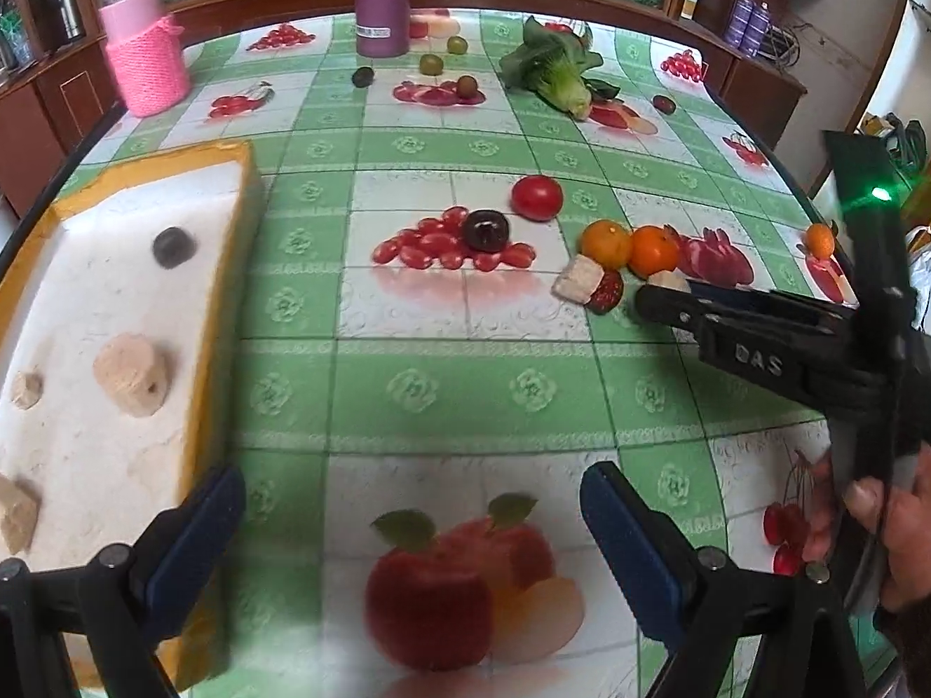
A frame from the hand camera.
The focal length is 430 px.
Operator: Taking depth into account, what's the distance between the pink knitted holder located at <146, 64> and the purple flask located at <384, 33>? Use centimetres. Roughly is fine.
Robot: 26 cm
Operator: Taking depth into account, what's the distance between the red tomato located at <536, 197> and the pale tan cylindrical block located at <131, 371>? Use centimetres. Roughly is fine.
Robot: 24 cm
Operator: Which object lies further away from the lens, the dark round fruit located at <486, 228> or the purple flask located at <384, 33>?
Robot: the purple flask
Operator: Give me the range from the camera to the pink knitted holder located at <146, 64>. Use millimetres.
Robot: 305 mm
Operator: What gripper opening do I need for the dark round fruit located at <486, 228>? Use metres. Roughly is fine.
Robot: 0.03 m
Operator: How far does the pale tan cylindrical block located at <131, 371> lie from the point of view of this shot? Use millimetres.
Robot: 169 mm
